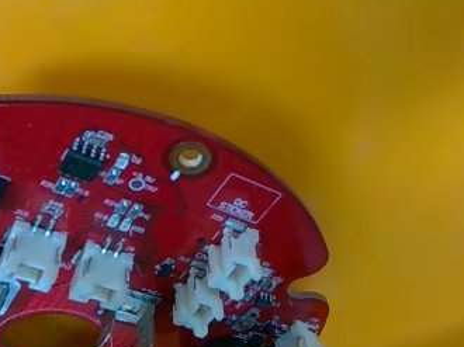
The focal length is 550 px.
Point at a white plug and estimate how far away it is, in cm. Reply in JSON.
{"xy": [234, 264], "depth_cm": 9.1}
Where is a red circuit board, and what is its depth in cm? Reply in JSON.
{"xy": [175, 221], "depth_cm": 9.1}
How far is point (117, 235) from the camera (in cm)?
9.1
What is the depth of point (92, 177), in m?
0.084
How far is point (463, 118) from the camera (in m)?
0.102
